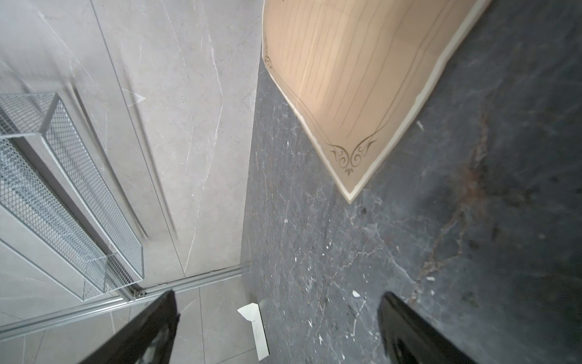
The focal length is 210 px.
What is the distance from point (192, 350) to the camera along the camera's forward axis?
2.389 ft

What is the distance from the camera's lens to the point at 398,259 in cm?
13.7

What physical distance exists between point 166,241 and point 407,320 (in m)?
0.724

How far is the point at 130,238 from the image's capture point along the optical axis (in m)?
0.569

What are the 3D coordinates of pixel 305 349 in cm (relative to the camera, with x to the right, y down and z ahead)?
(2.0, 22.2, 29.2)

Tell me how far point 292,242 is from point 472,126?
242mm

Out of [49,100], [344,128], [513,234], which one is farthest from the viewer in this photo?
[49,100]

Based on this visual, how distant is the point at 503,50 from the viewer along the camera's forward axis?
3.34 inches

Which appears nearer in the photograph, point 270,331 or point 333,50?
point 333,50

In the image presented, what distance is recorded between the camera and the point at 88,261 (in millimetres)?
516

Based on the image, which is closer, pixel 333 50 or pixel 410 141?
pixel 410 141

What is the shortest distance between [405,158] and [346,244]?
8.9cm

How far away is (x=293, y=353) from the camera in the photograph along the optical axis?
1.124 feet

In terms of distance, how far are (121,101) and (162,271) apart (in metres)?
0.642

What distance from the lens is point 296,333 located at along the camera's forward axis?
32.1 cm

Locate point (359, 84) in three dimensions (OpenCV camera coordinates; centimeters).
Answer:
(4.8, -6.5, 15.1)

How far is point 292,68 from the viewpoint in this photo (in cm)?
23.4

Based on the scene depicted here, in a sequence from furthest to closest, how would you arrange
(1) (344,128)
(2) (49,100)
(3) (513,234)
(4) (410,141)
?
(2) (49,100) > (1) (344,128) > (4) (410,141) > (3) (513,234)

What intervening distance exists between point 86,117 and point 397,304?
0.491m

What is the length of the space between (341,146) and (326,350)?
0.216 m

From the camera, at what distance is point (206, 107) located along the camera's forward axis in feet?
1.304

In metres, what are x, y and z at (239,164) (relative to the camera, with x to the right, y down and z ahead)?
(-0.134, -0.042, 0.523)

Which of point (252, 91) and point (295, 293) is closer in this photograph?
point (295, 293)
